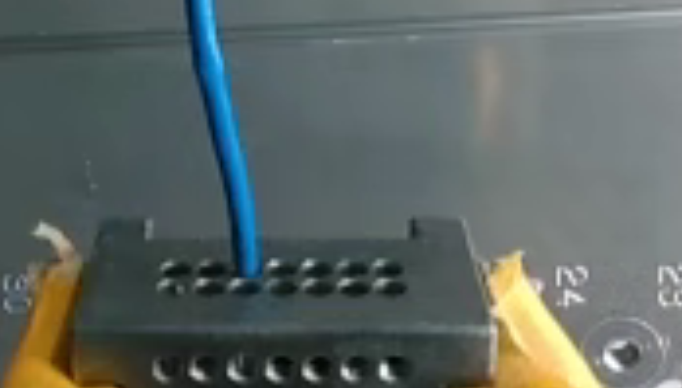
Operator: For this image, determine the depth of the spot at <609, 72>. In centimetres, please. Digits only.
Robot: 23.6
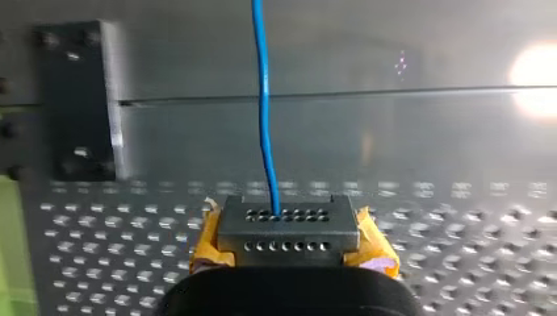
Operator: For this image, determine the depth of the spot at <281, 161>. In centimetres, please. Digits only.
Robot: 24.0
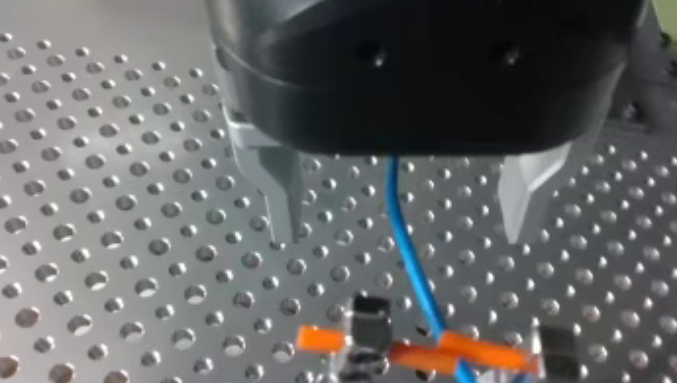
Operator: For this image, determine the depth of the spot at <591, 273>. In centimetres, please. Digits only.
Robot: 29.0
